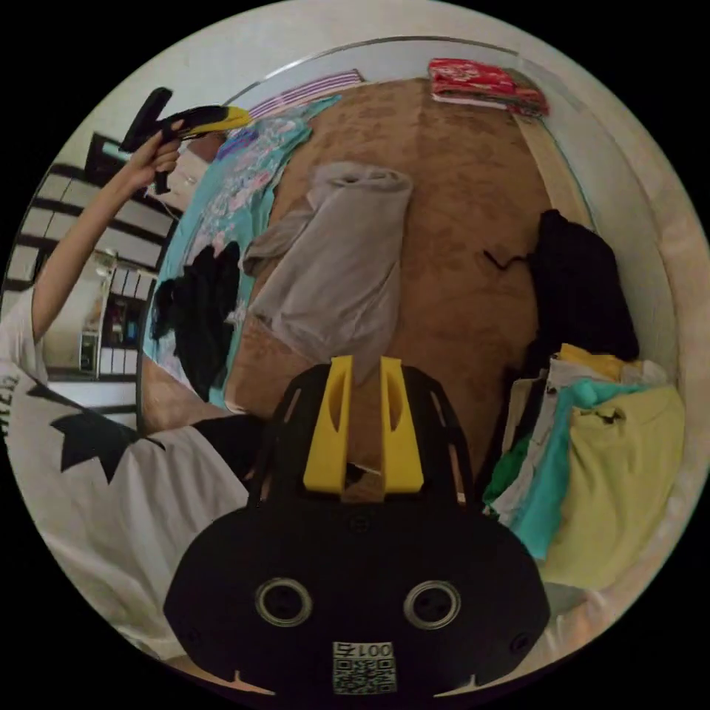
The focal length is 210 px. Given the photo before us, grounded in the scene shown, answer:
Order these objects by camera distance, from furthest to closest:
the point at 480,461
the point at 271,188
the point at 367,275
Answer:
the point at 271,188 → the point at 367,275 → the point at 480,461

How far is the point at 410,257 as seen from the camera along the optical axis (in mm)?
503

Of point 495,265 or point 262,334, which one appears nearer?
point 495,265

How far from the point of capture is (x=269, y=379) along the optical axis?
0.61 m

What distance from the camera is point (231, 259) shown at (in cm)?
72.1

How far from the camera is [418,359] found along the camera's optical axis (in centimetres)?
48.0

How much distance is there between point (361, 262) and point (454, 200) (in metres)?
0.35

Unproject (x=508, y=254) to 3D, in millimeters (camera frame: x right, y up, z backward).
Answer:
(391, 274, -412)

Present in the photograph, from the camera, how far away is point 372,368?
51.6 cm

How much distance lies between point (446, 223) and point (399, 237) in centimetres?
14.2

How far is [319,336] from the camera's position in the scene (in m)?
0.56

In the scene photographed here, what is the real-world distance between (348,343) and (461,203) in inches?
21.04

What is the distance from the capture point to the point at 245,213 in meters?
0.74

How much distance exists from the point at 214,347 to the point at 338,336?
0.52 meters

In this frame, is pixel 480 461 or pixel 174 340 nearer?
pixel 480 461

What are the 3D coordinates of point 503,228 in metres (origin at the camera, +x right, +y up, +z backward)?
(0.399, 0.362, -0.415)

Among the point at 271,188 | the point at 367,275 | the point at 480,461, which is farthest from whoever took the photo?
the point at 271,188

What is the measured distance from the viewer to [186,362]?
738 millimetres

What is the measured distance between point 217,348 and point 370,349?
0.59m

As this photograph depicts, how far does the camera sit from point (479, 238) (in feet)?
1.45

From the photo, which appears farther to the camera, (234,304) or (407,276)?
(234,304)

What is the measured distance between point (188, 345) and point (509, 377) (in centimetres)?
115.2

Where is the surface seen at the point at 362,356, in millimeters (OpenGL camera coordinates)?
(12, 12, -524)
